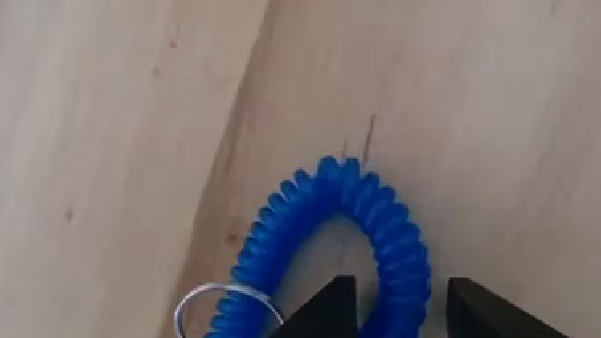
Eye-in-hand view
How far from the camera would you say the blue coil @ x=351, y=266 is? Report lengths in millimetres. Answer in a sentence.
Answer:
The distance from the camera to the blue coil @ x=351, y=266 comes out to 111 mm.
How far from the camera would you say the spot at pixel x=172, y=82 is? Report lengths in millimetres. Answer in a sentence.
Answer:
The distance from the camera to the spot at pixel x=172, y=82 comes out to 124 mm.
How far from the camera would you say the spot at pixel x=407, y=119 is? Report lengths in millimetres. Answer in a sentence.
Answer:
The distance from the camera to the spot at pixel x=407, y=119 comes out to 112 mm.
